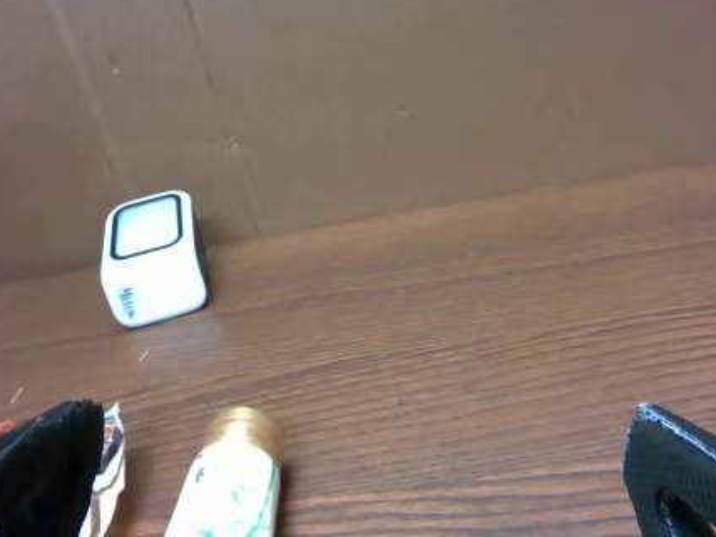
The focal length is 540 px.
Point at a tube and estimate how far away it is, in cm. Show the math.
Pixel: (228, 497)
Opposite edges: (189, 469), (278, 481)
Size in pixels = sqrt((278 - 189)^2 + (481 - 469)^2) = 90 px
Physical size ≈ 4.8 cm
Distance from the camera = focal length * physical size / size in pixels = 540 * 4.8 / 90 = 28.8 cm
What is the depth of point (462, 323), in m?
0.430
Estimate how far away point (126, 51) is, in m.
0.584
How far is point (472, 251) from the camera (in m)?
0.530
